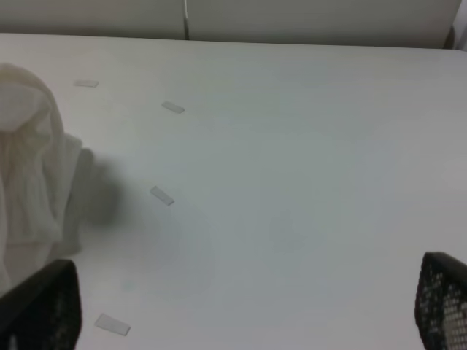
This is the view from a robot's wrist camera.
Input: Quick check: fingertips to the shirt seen at (29, 161), along the approach axis, how far?
Output: 21.5 cm
Input: Looking down from my wrist, is the shirt seen at (29, 161) off to my left? (Y/N)
Output: Y
